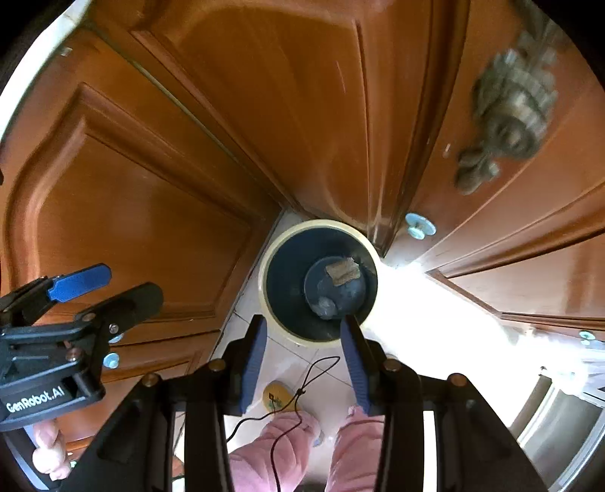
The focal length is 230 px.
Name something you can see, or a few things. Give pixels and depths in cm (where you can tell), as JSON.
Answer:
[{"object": "door stop", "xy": [420, 226], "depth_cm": 21.6}, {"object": "ornate metal handle", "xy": [510, 125]}, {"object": "tan rectangular scrap", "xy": [342, 273], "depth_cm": 61.2}]

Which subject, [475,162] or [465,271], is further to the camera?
[465,271]

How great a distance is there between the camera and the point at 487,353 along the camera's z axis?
0.482 metres

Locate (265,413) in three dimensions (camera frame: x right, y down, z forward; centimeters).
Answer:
(-12.0, 49.1, 61.4)

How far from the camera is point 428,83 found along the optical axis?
0.072m

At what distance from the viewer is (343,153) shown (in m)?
0.196

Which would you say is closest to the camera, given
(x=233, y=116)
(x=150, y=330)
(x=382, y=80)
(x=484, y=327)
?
(x=382, y=80)

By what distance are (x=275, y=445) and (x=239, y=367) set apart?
0.452 meters

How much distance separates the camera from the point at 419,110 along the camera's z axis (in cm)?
9.5

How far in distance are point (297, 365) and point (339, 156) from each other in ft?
1.937

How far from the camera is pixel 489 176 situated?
3.62 inches

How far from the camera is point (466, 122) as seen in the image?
75 millimetres

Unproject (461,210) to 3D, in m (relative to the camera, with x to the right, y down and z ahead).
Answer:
(0.124, -0.039, 0.149)

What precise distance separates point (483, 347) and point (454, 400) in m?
0.681

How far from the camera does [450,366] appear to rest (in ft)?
1.674

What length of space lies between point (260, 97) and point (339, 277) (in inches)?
20.03

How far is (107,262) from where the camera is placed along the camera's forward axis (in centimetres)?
24.4

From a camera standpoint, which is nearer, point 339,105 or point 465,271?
point 339,105
